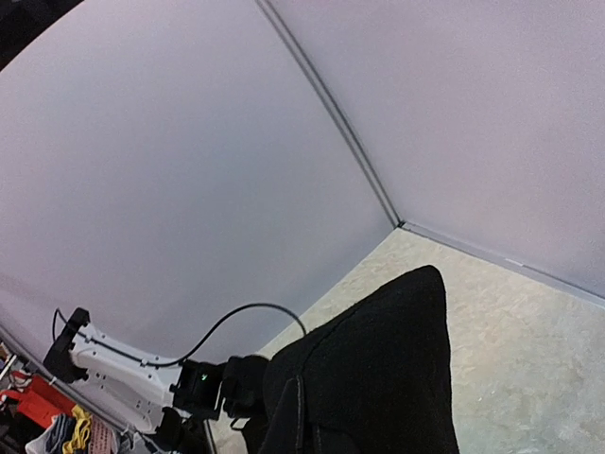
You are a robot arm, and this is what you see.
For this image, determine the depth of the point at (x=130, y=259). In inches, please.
25.6 in
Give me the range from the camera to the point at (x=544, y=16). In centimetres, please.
22.4 cm
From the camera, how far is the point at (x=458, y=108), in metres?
0.439 m
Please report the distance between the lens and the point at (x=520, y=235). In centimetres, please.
49.2 cm
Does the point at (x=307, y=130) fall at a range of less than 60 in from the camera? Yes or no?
Yes
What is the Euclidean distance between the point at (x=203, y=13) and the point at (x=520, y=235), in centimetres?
79.0 cm
